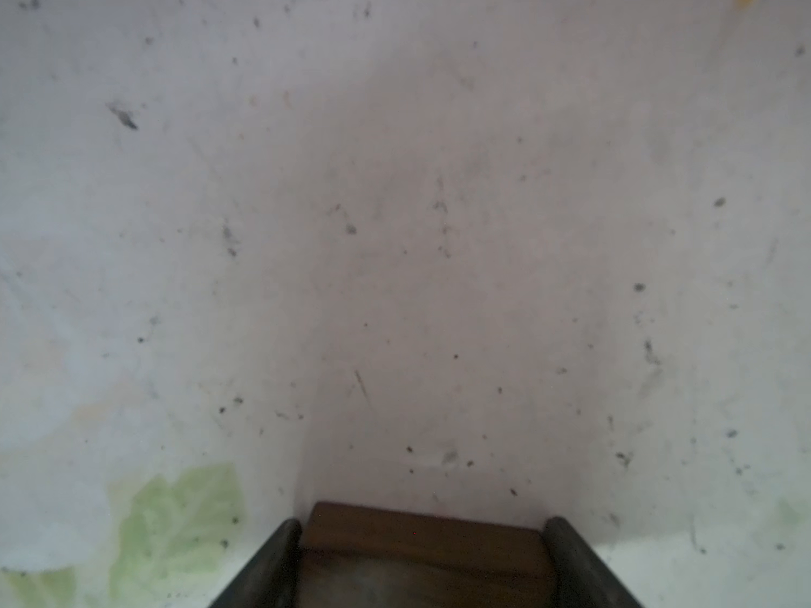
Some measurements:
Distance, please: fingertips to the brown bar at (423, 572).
1.3 centimetres
